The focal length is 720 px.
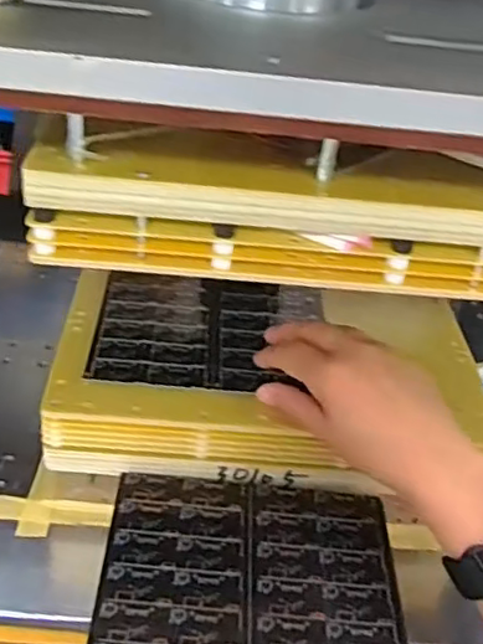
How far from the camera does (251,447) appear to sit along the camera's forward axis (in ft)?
1.495

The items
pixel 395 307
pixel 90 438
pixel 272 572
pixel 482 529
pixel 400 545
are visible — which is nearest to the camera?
pixel 482 529

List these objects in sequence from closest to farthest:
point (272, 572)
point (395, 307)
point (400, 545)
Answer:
1. point (272, 572)
2. point (400, 545)
3. point (395, 307)

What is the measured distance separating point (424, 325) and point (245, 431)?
18.2 centimetres

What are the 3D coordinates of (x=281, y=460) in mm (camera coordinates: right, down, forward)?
(25, 89, 459)

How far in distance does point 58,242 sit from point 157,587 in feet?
0.633

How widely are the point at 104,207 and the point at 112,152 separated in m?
0.029

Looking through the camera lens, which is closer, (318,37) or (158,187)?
(158,187)

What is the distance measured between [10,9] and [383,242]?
220 mm

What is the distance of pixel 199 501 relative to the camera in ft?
1.443

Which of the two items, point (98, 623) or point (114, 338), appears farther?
point (114, 338)

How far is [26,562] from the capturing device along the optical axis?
44.6cm

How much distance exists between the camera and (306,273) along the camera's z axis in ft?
1.278

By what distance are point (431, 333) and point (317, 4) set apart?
9.59 inches

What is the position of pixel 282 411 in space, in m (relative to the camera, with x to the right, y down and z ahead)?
(0.025, 0.056, 0.449)

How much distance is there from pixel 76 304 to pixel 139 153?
0.613 ft

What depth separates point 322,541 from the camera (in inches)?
16.78

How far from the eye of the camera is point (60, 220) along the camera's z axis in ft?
1.219

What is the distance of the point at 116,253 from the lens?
38.3 centimetres

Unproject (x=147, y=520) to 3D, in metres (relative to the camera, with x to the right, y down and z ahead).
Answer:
(-0.056, 0.118, 0.423)

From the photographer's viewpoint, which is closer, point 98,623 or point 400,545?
point 98,623

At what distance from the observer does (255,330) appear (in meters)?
0.525

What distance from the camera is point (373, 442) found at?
1.295ft
